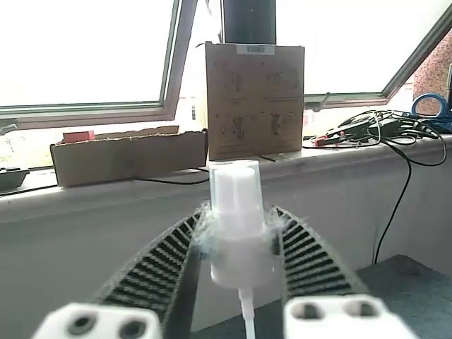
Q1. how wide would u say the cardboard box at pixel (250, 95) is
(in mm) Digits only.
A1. 191

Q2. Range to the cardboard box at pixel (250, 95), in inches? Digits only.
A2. 20.8

